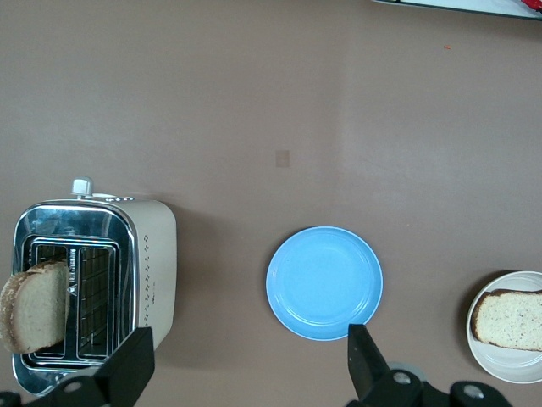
- So how far away from us is the toast slice seen at 34,307 in this picture? Answer in inches. Just the number.
= 14.8
- How far off is the point at 39,71 from whoever took this picture? Answer in inches. Just the number.
= 22.2
- delta depth the point at 176,148 vs the point at 156,339? Answer in inches. Just the number.
= 3.2
